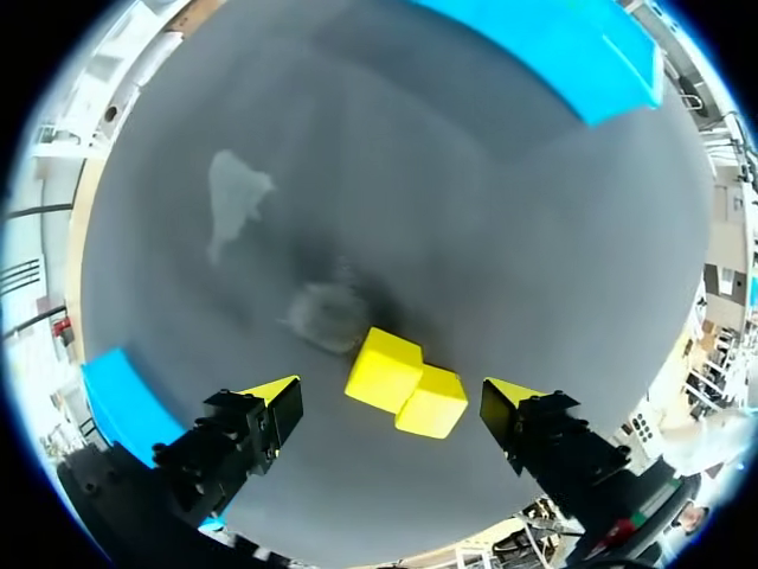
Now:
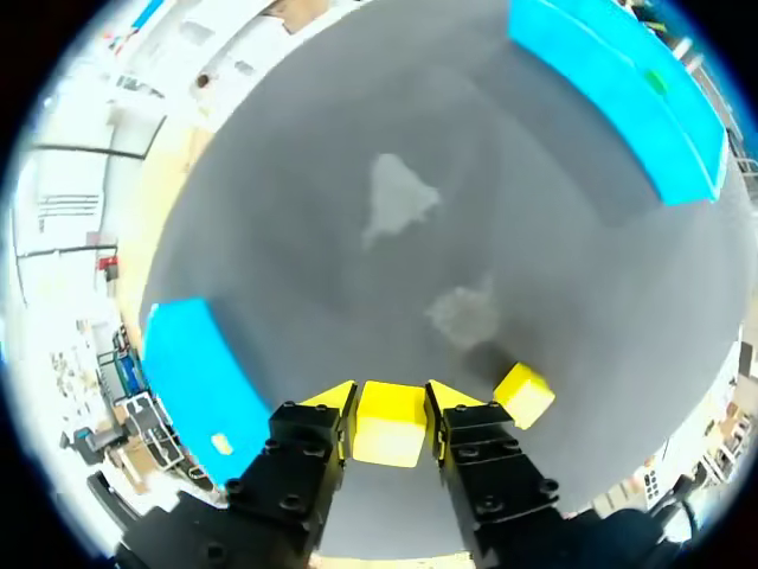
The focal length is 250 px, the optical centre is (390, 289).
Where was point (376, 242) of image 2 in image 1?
[221, 251]
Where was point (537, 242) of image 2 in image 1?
[399, 202]
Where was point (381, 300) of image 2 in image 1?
[241, 314]
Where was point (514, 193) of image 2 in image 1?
[359, 150]
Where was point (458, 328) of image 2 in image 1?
[325, 330]
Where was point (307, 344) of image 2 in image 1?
[199, 373]
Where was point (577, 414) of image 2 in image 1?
hidden
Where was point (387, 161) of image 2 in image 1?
[222, 159]
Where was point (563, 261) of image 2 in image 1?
[442, 217]
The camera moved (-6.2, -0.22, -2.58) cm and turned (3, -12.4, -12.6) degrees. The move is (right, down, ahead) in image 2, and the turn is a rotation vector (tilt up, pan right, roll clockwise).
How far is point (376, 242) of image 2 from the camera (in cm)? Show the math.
Same point in image 1: (221, 251)
Lens distortion: too large to triangulate
Depth by eye ≈ 18.3 cm
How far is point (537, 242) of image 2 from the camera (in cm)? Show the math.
Same point in image 1: (399, 202)
Lens distortion: too large to triangulate
Depth by eye ≈ 15.3 cm
